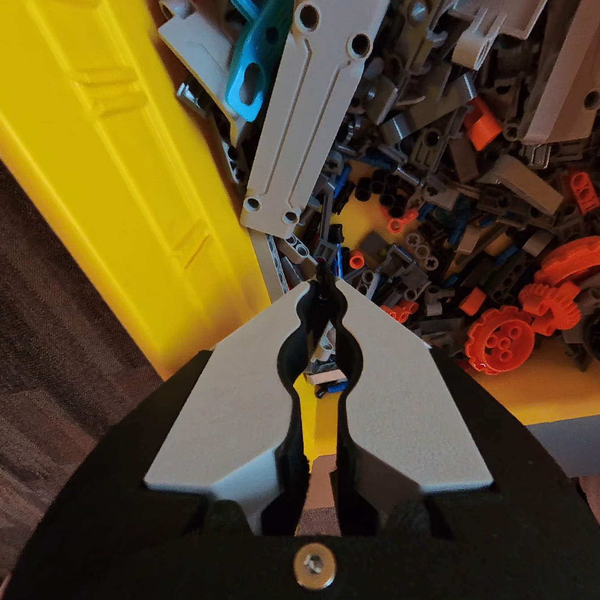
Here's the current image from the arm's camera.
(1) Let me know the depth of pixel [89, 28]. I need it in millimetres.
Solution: 99 mm.
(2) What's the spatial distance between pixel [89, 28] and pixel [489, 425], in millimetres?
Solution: 135 mm.
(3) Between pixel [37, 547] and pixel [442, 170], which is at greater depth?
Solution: Pixel [442, 170].
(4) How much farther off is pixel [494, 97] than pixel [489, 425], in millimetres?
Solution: 57 mm.
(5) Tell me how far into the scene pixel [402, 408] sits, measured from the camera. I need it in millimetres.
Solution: 76 mm.
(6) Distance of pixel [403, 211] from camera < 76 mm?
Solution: No.
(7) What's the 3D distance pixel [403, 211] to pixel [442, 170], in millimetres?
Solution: 24 mm.
